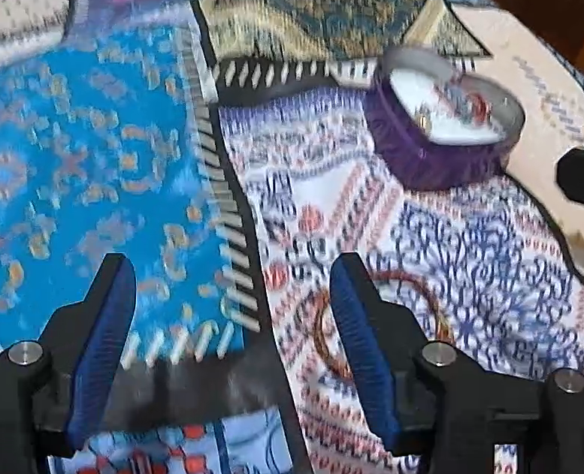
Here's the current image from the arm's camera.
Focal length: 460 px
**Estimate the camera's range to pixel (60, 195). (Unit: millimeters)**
About 225 millimeters

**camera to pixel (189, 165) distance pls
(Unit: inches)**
About 9.7 inches

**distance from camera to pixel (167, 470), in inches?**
About 6.6 inches

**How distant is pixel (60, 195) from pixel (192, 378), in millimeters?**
About 123 millimeters

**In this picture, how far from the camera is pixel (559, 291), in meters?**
About 0.217 meters

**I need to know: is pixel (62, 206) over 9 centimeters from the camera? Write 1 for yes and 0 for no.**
1

